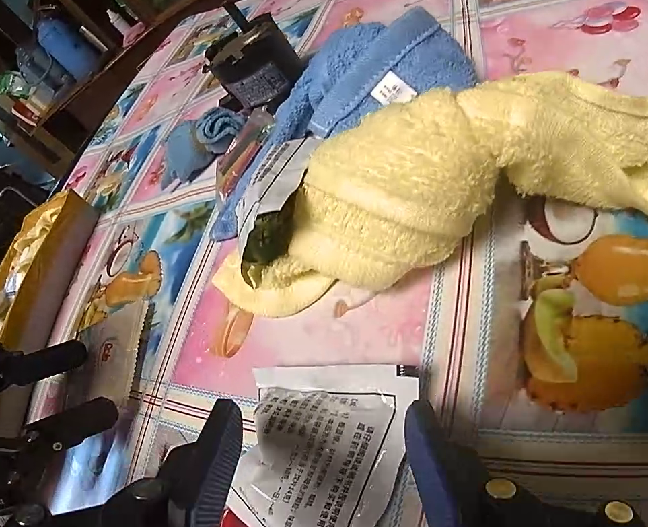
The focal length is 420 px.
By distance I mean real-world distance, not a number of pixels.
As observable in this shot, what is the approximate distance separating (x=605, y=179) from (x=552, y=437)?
90mm

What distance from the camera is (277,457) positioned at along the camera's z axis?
148mm

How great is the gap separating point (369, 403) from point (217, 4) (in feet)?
4.968

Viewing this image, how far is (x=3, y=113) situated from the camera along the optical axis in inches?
67.71

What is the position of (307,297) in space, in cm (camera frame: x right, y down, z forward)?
(-0.7, 1.5, 18.3)

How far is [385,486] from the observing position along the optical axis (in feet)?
0.409

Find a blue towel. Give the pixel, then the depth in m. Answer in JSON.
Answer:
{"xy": [382, 62], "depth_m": 0.192}

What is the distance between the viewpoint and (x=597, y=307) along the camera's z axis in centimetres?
12.1

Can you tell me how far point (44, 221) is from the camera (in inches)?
14.70

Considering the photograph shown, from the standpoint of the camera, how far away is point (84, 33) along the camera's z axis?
140.2 centimetres

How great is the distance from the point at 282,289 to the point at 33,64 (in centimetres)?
201.6

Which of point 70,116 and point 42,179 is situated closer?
point 70,116

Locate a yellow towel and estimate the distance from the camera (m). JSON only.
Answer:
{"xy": [463, 169], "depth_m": 0.124}

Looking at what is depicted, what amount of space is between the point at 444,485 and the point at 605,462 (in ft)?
0.209

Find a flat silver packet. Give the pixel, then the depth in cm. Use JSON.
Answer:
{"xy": [321, 472], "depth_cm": 13.7}

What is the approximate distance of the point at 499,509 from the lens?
0.065 meters

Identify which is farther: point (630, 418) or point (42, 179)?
point (42, 179)

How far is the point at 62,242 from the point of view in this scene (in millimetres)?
333

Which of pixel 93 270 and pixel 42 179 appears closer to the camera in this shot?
pixel 93 270

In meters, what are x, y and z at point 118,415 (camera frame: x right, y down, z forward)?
(-0.119, 0.086, 0.208)
